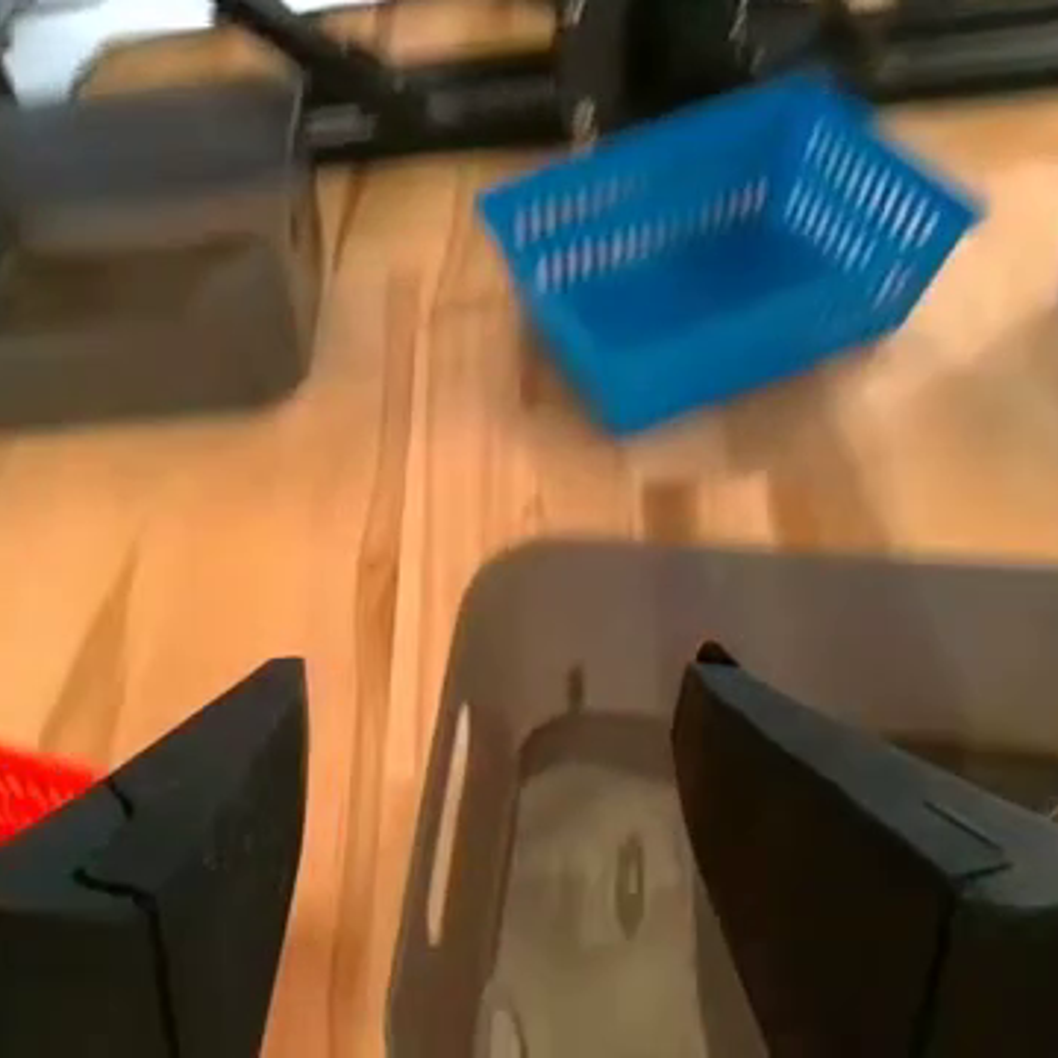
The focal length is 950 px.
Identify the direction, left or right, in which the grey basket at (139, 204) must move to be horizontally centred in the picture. right
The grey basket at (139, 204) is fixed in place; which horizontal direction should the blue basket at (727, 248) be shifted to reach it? left
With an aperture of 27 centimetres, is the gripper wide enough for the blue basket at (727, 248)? Yes.
